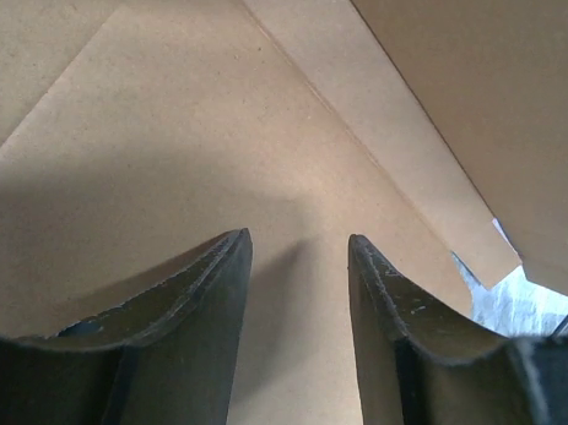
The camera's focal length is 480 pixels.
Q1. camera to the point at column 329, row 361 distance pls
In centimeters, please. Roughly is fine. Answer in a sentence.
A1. Relative to the camera, the point at column 329, row 361 sits at a depth of 19 cm.

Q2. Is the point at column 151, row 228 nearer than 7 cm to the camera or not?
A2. no

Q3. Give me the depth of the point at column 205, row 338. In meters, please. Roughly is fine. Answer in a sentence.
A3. The depth of the point at column 205, row 338 is 0.10 m.

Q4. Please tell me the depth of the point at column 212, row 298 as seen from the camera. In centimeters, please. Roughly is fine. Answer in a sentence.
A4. Along the camera's viewing axis, the point at column 212, row 298 is 10 cm out.

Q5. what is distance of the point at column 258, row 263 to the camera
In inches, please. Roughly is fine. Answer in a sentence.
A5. The distance from the camera to the point at column 258, row 263 is 6 in.

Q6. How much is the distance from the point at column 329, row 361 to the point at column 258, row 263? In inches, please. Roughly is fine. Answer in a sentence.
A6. The segment joining the point at column 329, row 361 and the point at column 258, row 263 has a length of 2 in.

